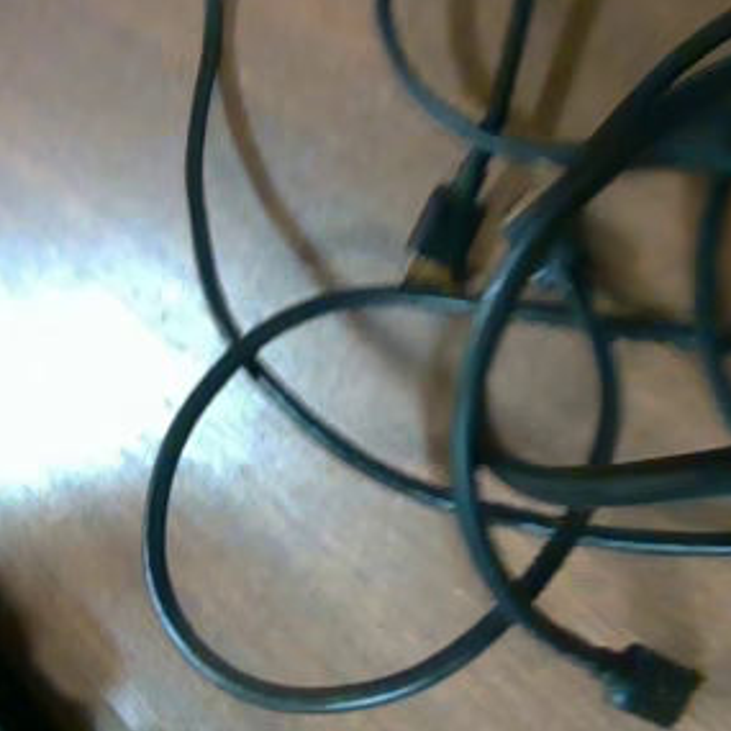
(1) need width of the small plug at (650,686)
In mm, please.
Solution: Close to 14mm.
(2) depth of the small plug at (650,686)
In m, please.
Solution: Somewhere near 0.184m.
